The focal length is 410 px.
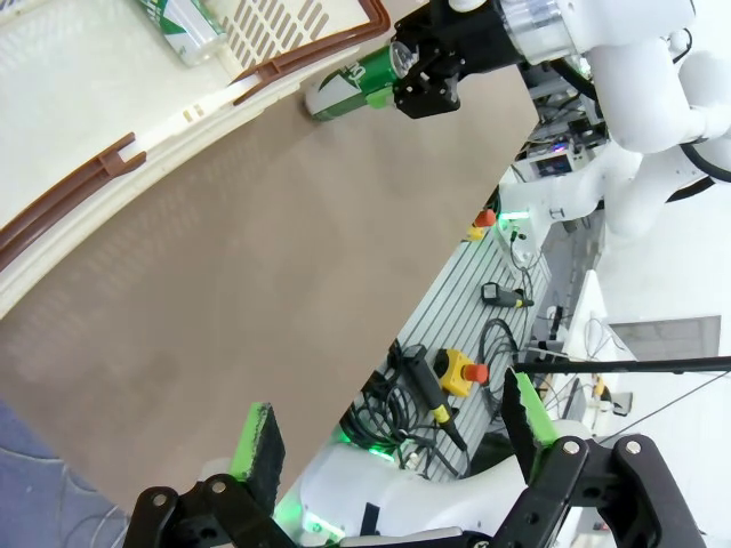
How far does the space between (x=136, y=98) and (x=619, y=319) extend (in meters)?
1.184

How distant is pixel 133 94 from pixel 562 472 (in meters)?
0.432

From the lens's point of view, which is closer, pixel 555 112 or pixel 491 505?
pixel 491 505

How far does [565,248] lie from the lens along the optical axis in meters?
3.292

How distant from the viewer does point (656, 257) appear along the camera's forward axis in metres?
2.798

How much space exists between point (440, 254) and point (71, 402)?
540 mm

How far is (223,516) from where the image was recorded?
0.082 meters

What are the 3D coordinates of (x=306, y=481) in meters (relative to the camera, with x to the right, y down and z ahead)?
(-0.091, 0.304, 0.578)

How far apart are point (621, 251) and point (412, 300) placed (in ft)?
10.960

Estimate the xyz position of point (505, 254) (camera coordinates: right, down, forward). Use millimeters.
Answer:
(368, -74, 1058)

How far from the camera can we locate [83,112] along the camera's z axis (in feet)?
0.973

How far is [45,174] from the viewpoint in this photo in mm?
274

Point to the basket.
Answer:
(70,217)

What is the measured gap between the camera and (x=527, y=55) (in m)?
0.330

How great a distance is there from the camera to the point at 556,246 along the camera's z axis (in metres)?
3.155

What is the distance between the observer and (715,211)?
2502 millimetres

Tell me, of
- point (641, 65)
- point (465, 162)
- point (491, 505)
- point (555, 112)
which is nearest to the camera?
point (641, 65)

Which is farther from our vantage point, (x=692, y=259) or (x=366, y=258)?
(x=692, y=259)
